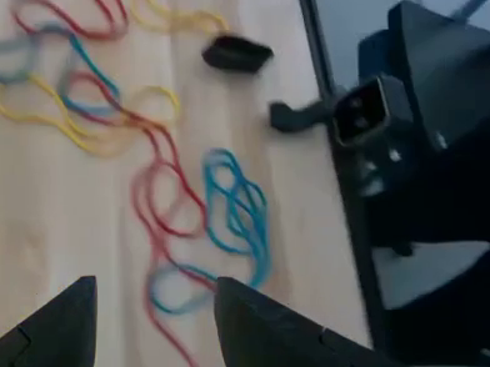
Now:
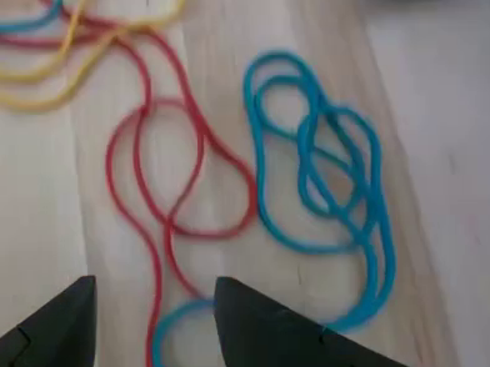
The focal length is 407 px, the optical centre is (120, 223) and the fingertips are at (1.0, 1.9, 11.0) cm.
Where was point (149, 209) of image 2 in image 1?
[153, 216]
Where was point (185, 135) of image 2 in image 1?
[173, 182]
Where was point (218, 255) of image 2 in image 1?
[185, 244]
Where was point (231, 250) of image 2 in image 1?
[192, 243]
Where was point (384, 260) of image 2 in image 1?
[265, 261]
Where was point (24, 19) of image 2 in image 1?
[95, 106]
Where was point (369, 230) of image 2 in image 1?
[259, 245]
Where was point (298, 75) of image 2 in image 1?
[231, 163]
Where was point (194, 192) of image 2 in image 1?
[175, 212]
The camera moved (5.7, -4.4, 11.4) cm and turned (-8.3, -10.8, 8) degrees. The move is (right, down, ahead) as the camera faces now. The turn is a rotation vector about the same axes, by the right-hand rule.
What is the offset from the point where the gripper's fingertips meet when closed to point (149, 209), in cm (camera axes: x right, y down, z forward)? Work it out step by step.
Same point in image 1: (153, 216)
Lens distortion: small
Corrected for the turn = (153, 216) rotated by (8.3, 10.8, -8) degrees = (228, 145)
Disparity in x = 228 - 149 = 79 px
Pixels from centre = 228 - 120 = 108 px
Depth = (focal length * move right - pixels from centre * move ahead) / disparity = (407 * 5.7 - 108 * 11.4) / 79 = (2319.9 - 1231.2) / 79 = 1088.7 / 79 = 13.8 cm
Right of the camera = (x - centre x) * depth / focal length = (149 - 120) * 13.8 / 407 = 1.0 cm
Down from the camera = (y - centre y) * depth / focal length = (209 - 223) * 13.8 / 407 = -0.5 cm
Offset = (right, down, depth) - fingertips = (1.0, -0.5, 13.8) - (1.0, 1.9, 11.0) = (0.0, -2.4, 2.8) cm
If I closed now, would that point be between the fingertips? no
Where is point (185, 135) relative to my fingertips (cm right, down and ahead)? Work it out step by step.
Same point in image 1: (173, 182)
Lens distortion: small
Corrected for the turn = (173, 182) rotated by (8.3, 10.8, -8) degrees = (245, 105)
Disparity in x = 245 - 185 = 60 px
Pixels from centre = 245 - 120 = 125 px
Depth = (focal length * move right - pixels from centre * move ahead) / disparity = (407 * 5.7 - 125 * 11.4) / 60 = (2319.9 - 1425) / 60 = 894.9 / 60 = 14.9 cm
Right of the camera = (x - centre x) * depth / focal length = (185 - 120) * 14.9 / 407 = 2.4 cm
Down from the camera = (y - centre y) * depth / focal length = (135 - 223) * 14.9 / 407 = -3.2 cm
Offset = (right, down, depth) - fingertips = (2.4, -3.2, 14.9) - (1.0, 1.9, 11.0) = (1.4, -5.1, 3.9) cm
If I closed now, would that point be between the fingertips? no
